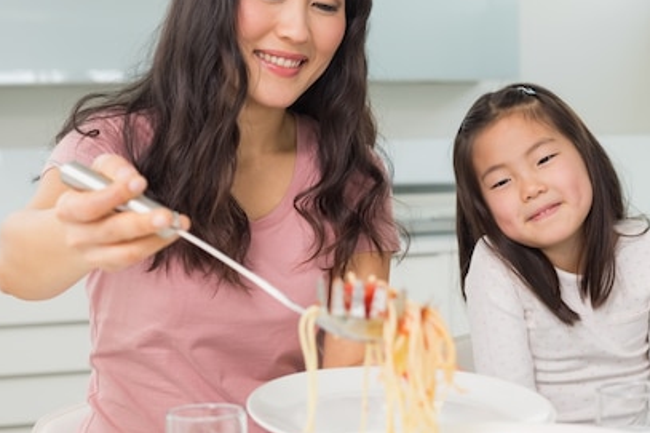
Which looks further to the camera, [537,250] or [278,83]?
[537,250]

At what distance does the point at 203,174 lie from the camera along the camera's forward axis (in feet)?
5.57

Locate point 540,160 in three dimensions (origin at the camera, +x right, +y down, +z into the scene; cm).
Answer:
(37, -10, 200)

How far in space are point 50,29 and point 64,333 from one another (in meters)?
0.96

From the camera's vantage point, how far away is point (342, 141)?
184 centimetres

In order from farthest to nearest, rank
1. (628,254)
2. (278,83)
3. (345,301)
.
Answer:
(628,254) → (278,83) → (345,301)

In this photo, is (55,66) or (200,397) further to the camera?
(55,66)

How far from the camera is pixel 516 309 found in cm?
197

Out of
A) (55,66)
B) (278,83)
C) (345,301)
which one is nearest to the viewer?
(345,301)

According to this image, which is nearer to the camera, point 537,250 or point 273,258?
point 273,258

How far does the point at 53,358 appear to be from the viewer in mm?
3625

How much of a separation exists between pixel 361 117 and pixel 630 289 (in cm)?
56

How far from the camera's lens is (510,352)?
1931mm

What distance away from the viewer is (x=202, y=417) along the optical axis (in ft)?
3.53

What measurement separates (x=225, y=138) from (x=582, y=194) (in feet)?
2.13

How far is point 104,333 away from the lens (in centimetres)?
170

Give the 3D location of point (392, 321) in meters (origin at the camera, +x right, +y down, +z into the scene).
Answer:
(0.06, 0.10, 1.08)

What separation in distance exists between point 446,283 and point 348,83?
206cm

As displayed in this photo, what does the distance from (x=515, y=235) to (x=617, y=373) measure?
11.2 inches

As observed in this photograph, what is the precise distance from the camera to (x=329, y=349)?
179 centimetres

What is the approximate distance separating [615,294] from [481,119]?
15.0 inches

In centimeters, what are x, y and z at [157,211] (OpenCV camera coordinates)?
(-16, 0, 113)

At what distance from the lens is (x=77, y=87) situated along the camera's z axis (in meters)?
4.19
